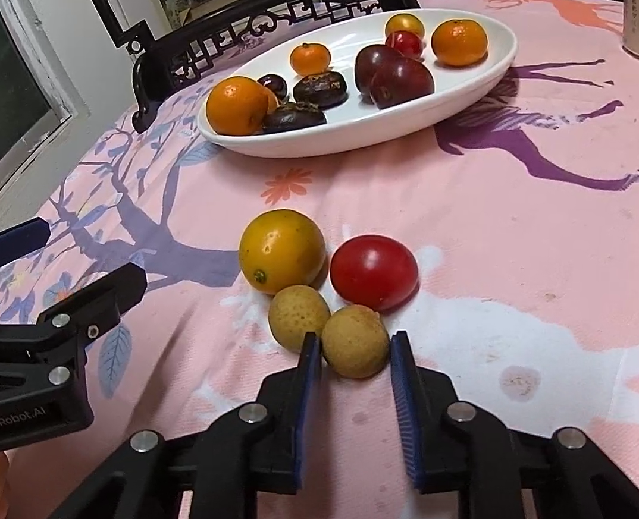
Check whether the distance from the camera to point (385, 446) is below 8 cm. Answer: no
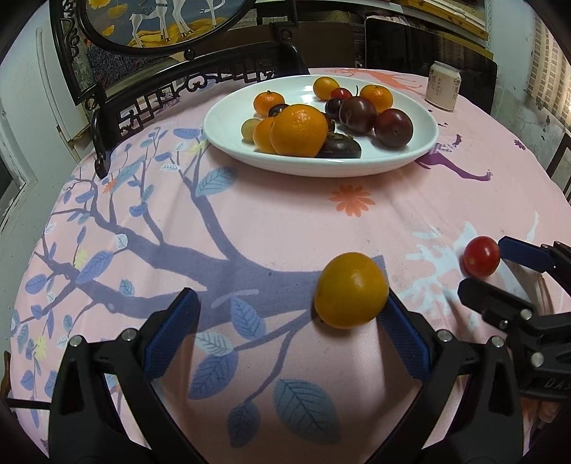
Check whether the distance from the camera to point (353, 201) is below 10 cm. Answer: no
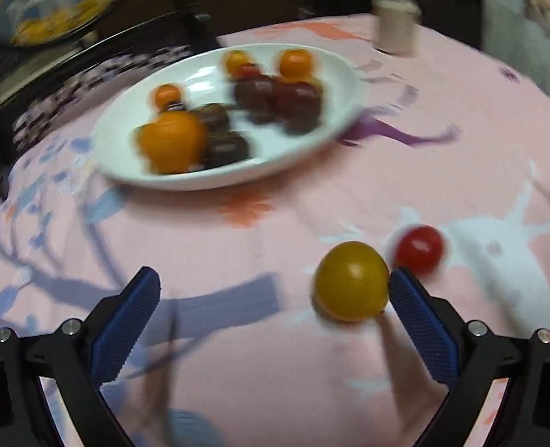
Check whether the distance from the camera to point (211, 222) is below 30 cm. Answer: yes
